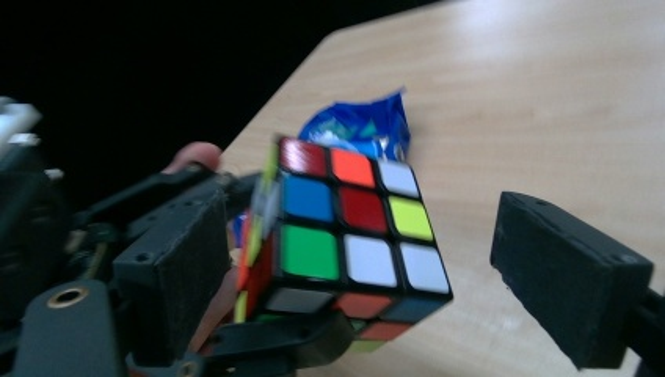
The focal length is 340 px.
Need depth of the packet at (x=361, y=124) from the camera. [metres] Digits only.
0.359
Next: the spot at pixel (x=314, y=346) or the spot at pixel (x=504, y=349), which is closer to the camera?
spot at pixel (x=314, y=346)
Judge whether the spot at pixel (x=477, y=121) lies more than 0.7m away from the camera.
no
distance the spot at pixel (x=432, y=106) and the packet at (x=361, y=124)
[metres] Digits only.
0.074
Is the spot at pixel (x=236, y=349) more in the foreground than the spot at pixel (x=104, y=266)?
yes
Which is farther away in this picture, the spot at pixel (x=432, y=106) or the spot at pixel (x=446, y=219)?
spot at pixel (x=432, y=106)
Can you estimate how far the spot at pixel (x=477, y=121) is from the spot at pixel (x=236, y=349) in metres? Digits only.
0.277
